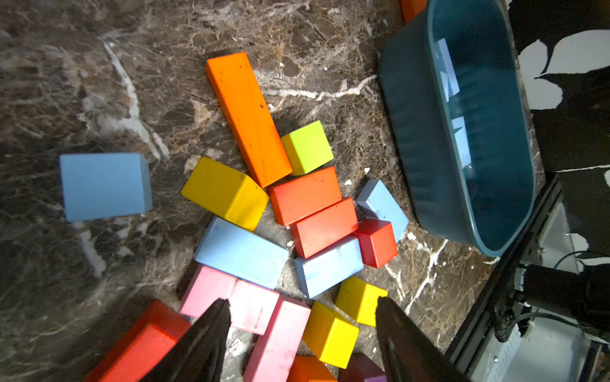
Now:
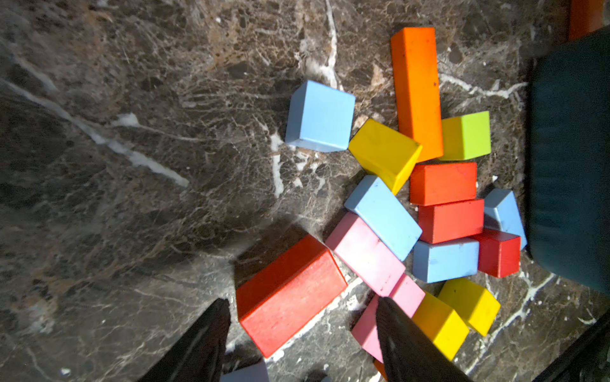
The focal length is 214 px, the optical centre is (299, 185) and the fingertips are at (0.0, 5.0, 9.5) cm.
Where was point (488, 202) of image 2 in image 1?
[362, 196]
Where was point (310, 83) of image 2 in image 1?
[65, 158]
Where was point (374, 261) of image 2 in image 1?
[238, 302]
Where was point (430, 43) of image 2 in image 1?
[245, 68]
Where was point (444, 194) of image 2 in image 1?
[304, 208]
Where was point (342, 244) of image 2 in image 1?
[189, 301]
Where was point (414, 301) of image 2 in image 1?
[299, 322]
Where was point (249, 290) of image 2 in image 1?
out of view
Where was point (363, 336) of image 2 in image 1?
[250, 379]
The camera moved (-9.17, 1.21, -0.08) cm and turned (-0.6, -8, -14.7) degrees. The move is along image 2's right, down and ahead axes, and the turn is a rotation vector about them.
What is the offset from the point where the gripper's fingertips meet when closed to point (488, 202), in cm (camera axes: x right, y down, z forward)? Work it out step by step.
Match in image 1: (362, 196)
Lens distortion: small
Corrected for the turn = (362, 196) rotated by (0.6, 8, 14.7) degrees = (391, 215)
Disparity in x = 391 - 488 = -97 px
Pixels from centre = 391 - 299 = 92 px
Depth = (focal length × move right - pixels from centre × move ahead) / disparity = (214 × (-9.17) - 92 × (-0.08)) / (-97) = (-1962.38 - (-7.36)) / (-97) = -1955.02 / (-97) = 20.2 cm
Right of the camera = (x - centre x) × depth / focal length = (488 - 299) × 20.2 / 214 = 17.8 cm
Down from the camera = (y - centre y) × depth / focal length = (202 - 185) × 20.2 / 214 = 1.6 cm
Offset = (right, down, depth) - fingertips = (17.8, 1.6, 20.2) - (0.0, 5.0, 9.5) = (17.8, -3.4, 10.7) cm
Between the fingers? no
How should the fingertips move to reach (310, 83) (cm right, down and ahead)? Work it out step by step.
Match in image 1: (65, 158)
Lens distortion: small
Corrected for the turn = (65, 158) rotated by (0.6, 8, 14.7) degrees = (134, 111)
Disparity in x = 134 - 310 = -176 px
Pixels from centre = 134 - 299 = -165 px
Depth = (focal length × move right - pixels from centre × move ahead) / disparity = (214 × (-9.17) - (-165) × (-0.08)) / (-176) = (-1962.38 - 13.2) / (-176) = -1975.58 / (-176) = 11.2 cm
Right of the camera ≈ 0.6 cm
Down from the camera ≈ -5.0 cm
Offset = (right, down, depth) - fingertips = (0.6, -5.0, 11.2) - (0.0, 5.0, 9.5) = (0.6, -10.0, 1.7) cm
Between the fingers? no
